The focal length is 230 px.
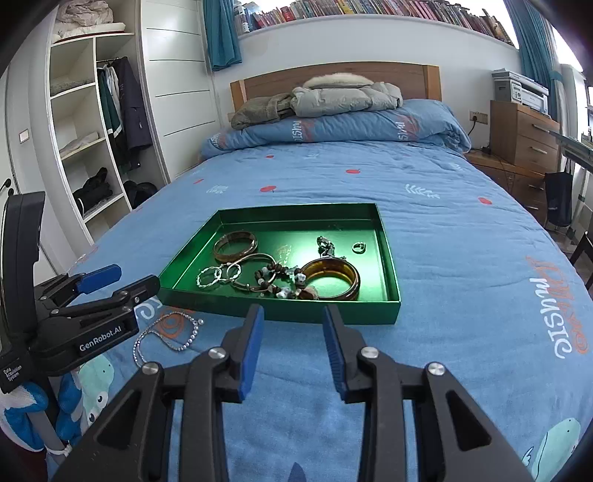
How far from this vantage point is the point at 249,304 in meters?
0.230

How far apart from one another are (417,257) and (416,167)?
19.43 inches

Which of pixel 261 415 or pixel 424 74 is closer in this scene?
pixel 261 415

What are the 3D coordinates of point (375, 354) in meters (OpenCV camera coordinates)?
(0.031, 0.040, 0.076)

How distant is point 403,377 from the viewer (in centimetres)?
6.7

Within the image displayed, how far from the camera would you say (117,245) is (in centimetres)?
48.6

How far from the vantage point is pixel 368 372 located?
0.071 m

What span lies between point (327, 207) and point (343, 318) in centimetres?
22.0

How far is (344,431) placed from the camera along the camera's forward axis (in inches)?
5.23

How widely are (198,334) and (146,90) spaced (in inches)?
61.96

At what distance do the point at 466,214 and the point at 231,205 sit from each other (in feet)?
1.747

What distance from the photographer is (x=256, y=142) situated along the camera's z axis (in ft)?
3.885

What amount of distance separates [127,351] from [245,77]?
1.939m

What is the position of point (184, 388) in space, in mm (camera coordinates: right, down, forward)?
(-39, 49, 63)

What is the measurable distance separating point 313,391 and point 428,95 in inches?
68.12

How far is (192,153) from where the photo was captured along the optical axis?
1493 mm

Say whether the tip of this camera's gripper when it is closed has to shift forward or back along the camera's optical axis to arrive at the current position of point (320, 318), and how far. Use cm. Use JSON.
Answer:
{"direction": "forward", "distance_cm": 9.5}

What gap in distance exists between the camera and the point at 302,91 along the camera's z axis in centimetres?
103.2

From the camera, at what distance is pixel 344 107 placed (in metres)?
0.970

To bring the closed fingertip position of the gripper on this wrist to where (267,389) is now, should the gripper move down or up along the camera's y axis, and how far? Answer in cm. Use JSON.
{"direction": "down", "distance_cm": 8.7}

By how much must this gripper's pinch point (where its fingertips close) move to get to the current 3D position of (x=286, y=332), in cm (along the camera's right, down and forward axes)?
(-0.9, 4.9, 9.5)

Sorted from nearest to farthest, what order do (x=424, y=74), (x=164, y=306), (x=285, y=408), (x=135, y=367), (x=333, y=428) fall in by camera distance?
(x=333, y=428)
(x=285, y=408)
(x=135, y=367)
(x=164, y=306)
(x=424, y=74)

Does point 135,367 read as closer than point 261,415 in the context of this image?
No

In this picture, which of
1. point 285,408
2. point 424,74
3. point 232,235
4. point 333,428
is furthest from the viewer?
point 424,74

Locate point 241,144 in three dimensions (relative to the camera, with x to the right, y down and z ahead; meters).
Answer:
(-0.302, -0.610, 1.200)

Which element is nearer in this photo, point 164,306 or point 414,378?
point 414,378

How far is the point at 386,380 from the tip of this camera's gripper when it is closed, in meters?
0.074
